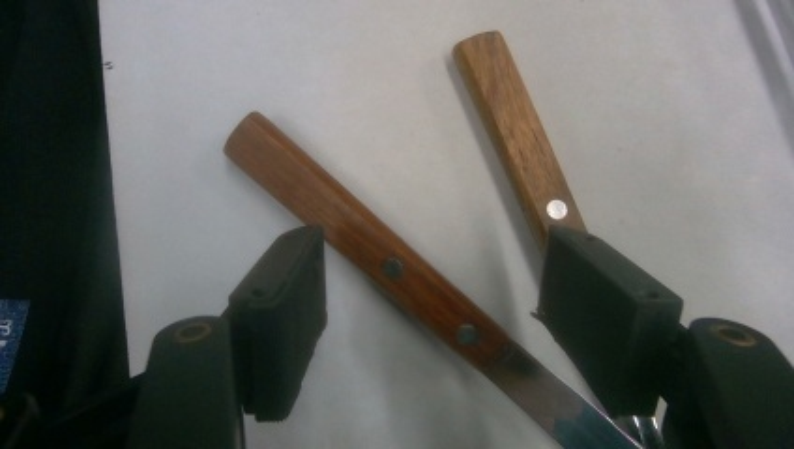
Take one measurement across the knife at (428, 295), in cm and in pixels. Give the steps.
Real size ≈ 1.4 cm
Endpoints: (411, 315), (443, 279)
Apparent size = sqrt((443 - 411)^2 + (315 - 279)^2) = 48 px
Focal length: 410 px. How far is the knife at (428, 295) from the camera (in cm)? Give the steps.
Depth = focal length * real size / apparent size = 410 * 1.4 / 48 = 12.0 cm
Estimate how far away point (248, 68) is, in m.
0.134
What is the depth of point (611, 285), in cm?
7.4
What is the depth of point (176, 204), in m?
0.125
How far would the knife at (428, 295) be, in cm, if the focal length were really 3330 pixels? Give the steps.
Depth = focal length * real size / apparent size = 3330 * 1.4 / 48 = 97.1 cm
